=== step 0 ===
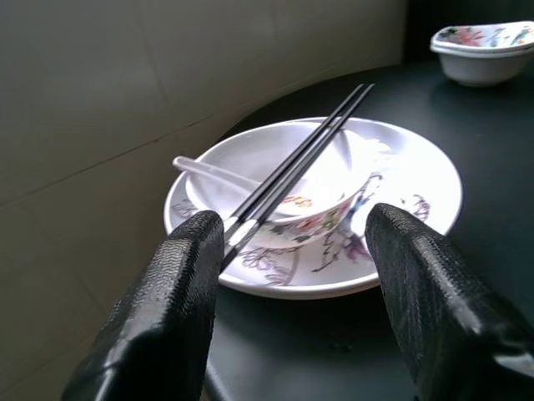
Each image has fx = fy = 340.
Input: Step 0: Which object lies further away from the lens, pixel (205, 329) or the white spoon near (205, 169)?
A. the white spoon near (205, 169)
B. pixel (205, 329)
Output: A
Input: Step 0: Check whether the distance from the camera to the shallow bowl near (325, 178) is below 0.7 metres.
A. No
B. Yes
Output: B
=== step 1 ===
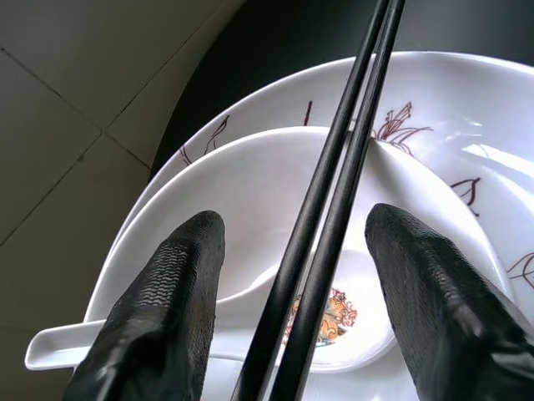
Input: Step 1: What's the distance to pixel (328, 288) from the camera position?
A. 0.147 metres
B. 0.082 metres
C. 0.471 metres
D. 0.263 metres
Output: B
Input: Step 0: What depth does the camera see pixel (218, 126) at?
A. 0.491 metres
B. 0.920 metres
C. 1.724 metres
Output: A
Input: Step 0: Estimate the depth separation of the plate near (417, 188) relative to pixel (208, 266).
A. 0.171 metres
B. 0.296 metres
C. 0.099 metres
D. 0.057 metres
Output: A
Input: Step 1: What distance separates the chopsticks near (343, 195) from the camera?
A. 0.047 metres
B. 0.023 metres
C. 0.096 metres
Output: C
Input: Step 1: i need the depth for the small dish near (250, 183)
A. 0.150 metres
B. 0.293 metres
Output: A
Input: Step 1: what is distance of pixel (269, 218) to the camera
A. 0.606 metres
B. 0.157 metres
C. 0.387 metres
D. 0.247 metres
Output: B
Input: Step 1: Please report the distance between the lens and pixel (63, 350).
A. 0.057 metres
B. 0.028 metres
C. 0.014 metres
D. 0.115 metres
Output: D
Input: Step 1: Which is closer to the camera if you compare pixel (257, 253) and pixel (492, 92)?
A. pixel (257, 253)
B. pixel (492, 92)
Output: B
